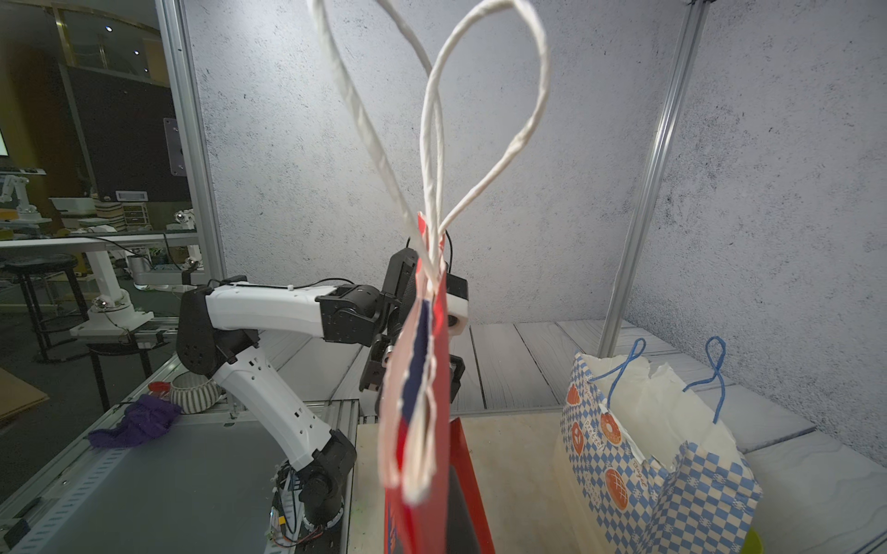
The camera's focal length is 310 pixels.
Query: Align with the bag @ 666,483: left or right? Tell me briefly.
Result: Relative to the end effector, the bag @ 666,483 falls on the right.
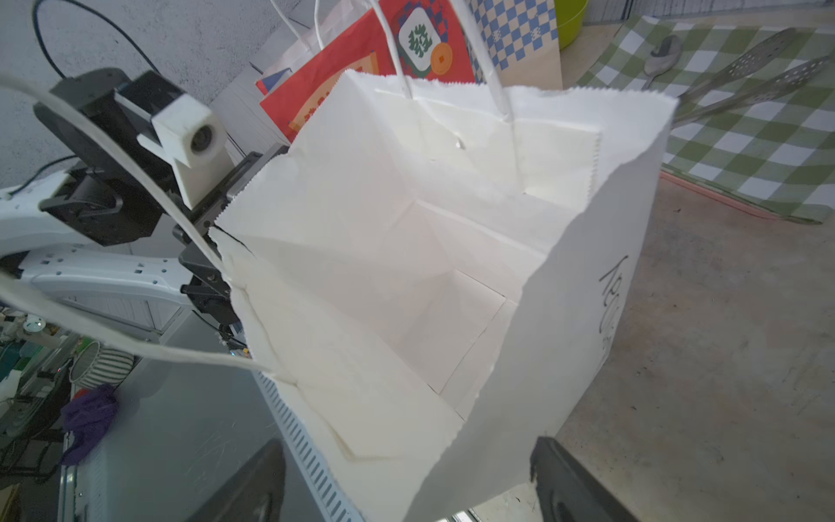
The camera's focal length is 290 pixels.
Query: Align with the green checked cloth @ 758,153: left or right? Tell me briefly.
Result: Relative to the end effector, the green checked cloth @ 758,153 falls on the right.
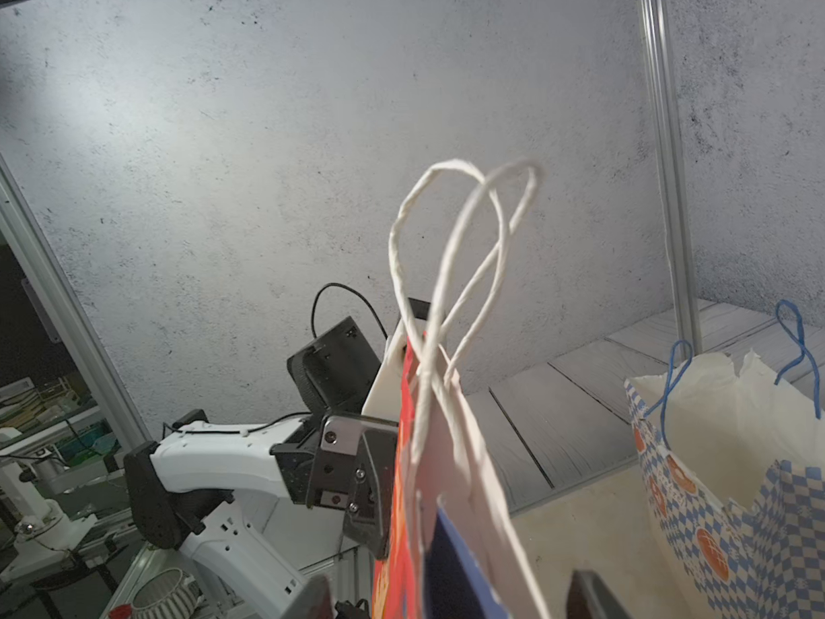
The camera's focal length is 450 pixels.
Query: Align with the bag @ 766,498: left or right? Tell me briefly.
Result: Relative to the end effector, the bag @ 766,498 falls on the right.
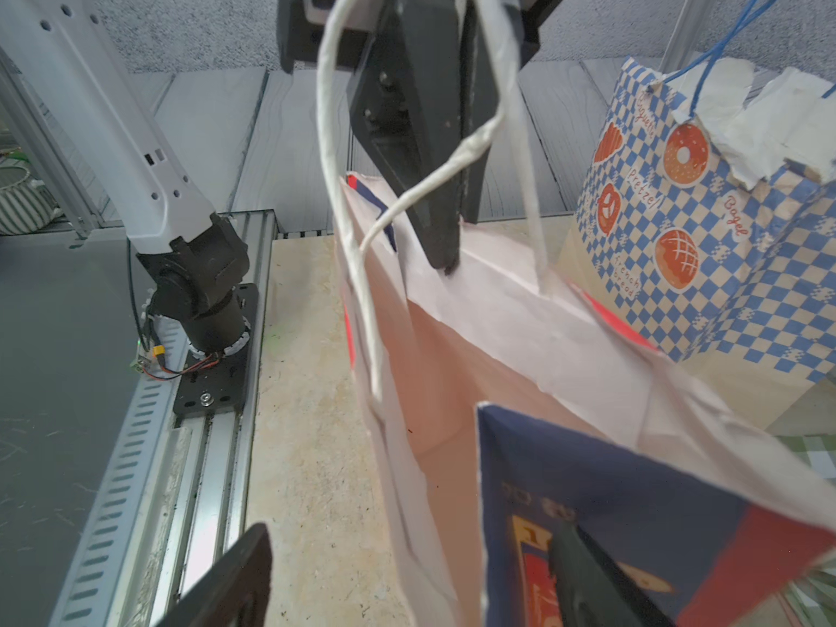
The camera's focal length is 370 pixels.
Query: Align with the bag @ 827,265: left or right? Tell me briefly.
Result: Relative to the end effector, the bag @ 827,265 falls on the right.
